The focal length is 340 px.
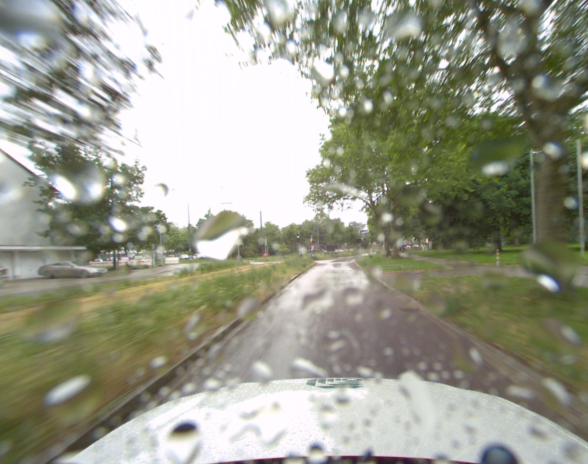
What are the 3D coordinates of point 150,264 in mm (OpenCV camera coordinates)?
(-21589, 5053, 54979)

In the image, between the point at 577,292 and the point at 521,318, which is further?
the point at 577,292

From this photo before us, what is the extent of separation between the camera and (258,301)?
960 cm

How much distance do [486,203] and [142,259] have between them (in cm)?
4900

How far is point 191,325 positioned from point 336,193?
32.8 meters

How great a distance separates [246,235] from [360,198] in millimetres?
43840

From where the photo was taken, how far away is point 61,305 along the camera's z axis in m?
12.2

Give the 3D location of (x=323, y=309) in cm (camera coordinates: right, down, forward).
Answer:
(81, 199, 865)

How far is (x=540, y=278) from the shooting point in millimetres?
7200

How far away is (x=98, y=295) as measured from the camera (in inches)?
592

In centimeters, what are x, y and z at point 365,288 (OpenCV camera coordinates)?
(283, 217, 1288)

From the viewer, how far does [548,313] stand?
585 centimetres

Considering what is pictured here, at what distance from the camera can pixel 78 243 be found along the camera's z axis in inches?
1392

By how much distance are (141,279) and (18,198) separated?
24.1 meters

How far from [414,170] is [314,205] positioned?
74.8ft

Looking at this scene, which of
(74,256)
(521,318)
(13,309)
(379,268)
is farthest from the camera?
(74,256)

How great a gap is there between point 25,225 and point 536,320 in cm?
4320

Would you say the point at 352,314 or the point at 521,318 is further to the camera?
the point at 352,314

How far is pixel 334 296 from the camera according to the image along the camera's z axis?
36.2 ft

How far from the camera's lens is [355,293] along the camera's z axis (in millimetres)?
11639

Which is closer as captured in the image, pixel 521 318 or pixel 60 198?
pixel 521 318

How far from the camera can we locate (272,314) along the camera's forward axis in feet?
27.2

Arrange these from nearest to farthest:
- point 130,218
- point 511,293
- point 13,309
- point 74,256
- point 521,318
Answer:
point 521,318
point 511,293
point 13,309
point 74,256
point 130,218
